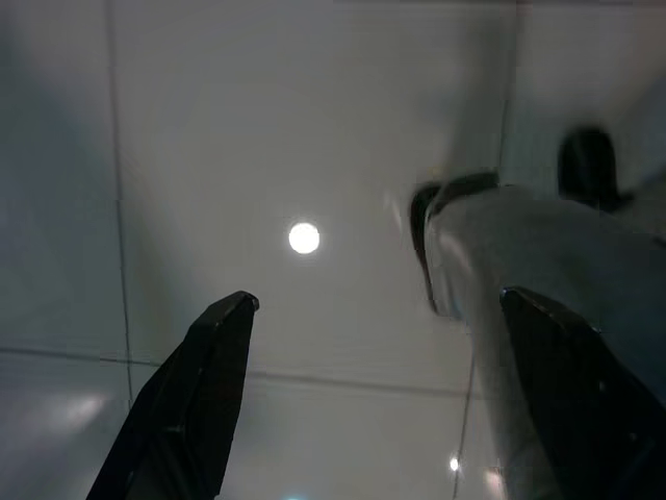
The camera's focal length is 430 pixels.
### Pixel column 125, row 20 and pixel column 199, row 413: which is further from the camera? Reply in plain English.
Of pixel column 125, row 20 and pixel column 199, row 413, the one with the larger depth is pixel column 125, row 20.

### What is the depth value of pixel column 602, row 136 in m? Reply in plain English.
The z-distance from the camera to pixel column 602, row 136 is 0.56 metres.

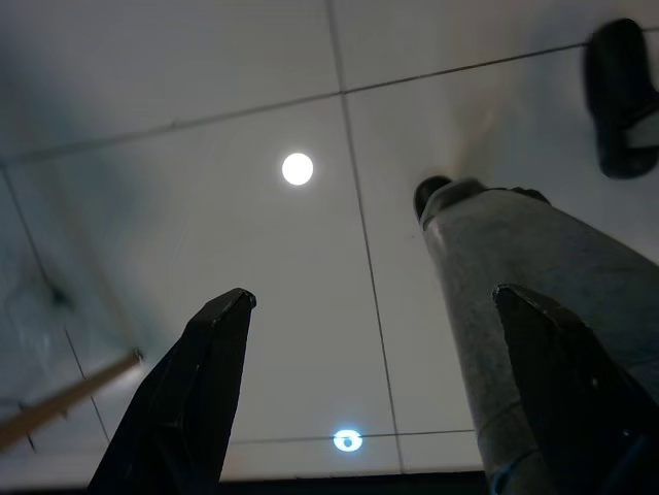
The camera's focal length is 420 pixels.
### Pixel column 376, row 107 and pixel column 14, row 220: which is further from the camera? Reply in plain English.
Of pixel column 376, row 107 and pixel column 14, row 220, the one with the larger depth is pixel column 14, row 220.

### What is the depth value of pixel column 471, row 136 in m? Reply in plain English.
The z-distance from the camera to pixel column 471, row 136 is 0.58 metres.

